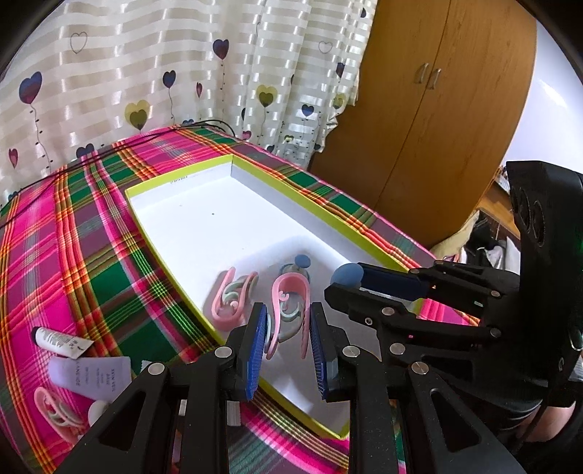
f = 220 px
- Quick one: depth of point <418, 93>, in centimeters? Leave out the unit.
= 61.7
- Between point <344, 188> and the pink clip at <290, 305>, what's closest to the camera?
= pink clip at <290, 305>
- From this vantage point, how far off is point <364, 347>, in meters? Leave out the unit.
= 0.163
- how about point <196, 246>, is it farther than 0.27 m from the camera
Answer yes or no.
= no
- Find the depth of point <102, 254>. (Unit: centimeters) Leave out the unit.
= 16.6
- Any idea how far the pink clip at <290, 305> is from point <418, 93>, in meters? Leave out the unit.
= 0.959
